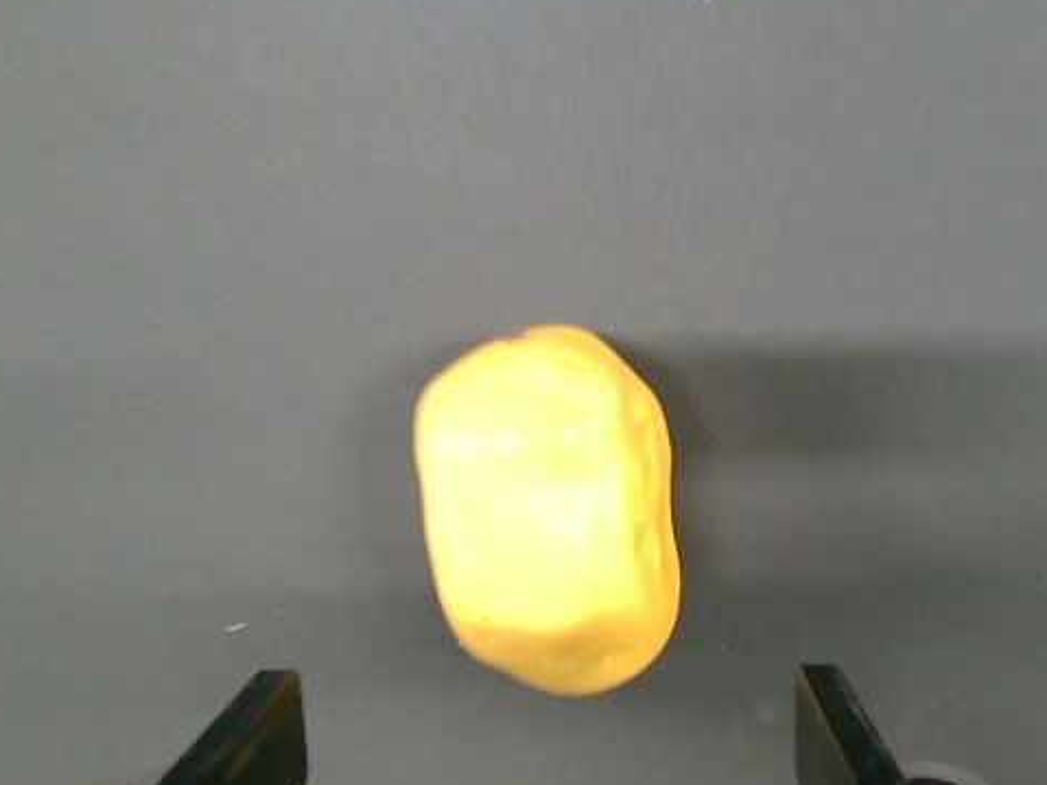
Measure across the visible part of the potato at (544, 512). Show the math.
Actual size ≈ 5.8 cm
Endpoints: (422, 526), (671, 498)
Size in pixels = √((671 - 422)² + (526 - 498)²) = 251 px
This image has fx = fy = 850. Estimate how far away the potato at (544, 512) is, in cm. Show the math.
Distance from the camera = focal length · actual size / size in pixels = 850 · 5.8 / 251 = 19.6 cm
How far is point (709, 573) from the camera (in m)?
0.232
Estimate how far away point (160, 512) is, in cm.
23.1
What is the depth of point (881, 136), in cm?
20.7
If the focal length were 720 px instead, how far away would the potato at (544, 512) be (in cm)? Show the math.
Distance from the camera = focal length · actual size / size in pixels = 720 · 5.8 / 251 = 16.6 cm
